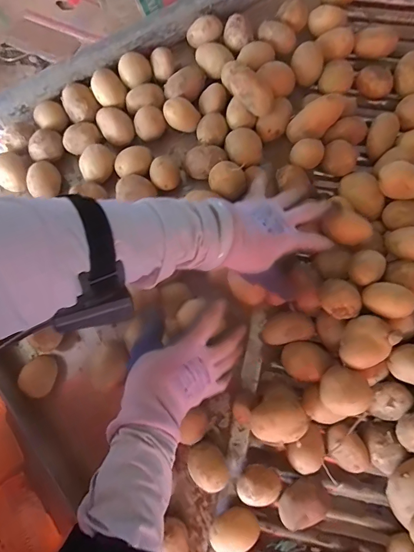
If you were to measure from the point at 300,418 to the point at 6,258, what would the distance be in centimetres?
32.9

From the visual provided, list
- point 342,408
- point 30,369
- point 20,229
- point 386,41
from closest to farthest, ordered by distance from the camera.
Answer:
1. point 20,229
2. point 342,408
3. point 30,369
4. point 386,41

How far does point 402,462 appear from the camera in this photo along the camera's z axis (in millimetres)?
405

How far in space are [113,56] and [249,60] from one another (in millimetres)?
199

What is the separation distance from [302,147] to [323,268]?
0.541 ft

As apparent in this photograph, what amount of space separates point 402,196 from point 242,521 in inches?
16.87

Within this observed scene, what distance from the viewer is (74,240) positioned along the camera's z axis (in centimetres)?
26.2

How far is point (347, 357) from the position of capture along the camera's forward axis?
0.413m

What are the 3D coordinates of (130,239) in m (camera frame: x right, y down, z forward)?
(-0.059, -0.028, 0.290)

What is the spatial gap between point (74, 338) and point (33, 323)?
0.228m

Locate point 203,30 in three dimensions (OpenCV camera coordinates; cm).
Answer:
(-0.6, -36.2, 55.7)

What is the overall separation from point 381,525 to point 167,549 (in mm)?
247

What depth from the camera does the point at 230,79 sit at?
502 mm

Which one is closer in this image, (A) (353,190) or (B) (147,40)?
(A) (353,190)

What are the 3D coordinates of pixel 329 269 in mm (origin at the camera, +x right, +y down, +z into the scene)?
(155, -9, 475)

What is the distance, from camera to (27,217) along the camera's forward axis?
252 millimetres

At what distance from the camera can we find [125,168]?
1.716 feet

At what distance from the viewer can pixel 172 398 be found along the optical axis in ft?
1.225

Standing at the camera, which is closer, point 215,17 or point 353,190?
point 353,190

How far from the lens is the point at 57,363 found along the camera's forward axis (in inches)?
19.21

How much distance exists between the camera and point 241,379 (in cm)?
48.8

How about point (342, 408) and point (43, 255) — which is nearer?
point (43, 255)

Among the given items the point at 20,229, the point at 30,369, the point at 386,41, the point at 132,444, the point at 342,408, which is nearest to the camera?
the point at 20,229
